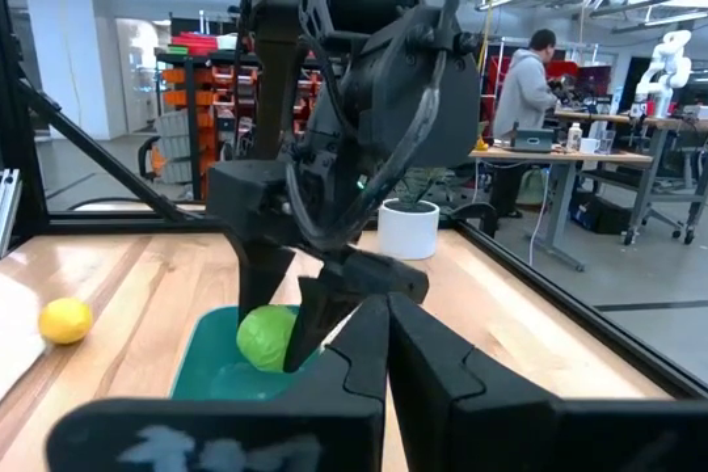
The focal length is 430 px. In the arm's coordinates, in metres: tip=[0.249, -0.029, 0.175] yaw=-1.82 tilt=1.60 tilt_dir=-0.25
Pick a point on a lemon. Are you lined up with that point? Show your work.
Lemon: pixel (66, 320)
Where the gripper would land if it went straight down: below the picture
Error right in the picture ≈ -0.264 m
Error up in the picture ≈ 0.247 m
Picture right, in the arm's axes = (cos(yaw), sin(yaw)) = (cos(-1.82), sin(-1.82)) = (-0.247, -0.969)
Picture up, in the arm's axes = (-sin(yaw), cos(yaw)) = (0.969, -0.247)
Move = error right * picture right + error up * picture up = -0.264 * (-0.247, -0.969) + 0.247 * (0.969, -0.247) = (0.305, 0.195) m
Target = tip + move = (0.249, -0.029) + (0.305, 0.195) = (0.554, 0.166) m
Length of the move = sqrt(0.305^2 + 0.195^2) = 0.362 m
Lined up (within 0.02 m)? 0.362 >= 0.02, so no
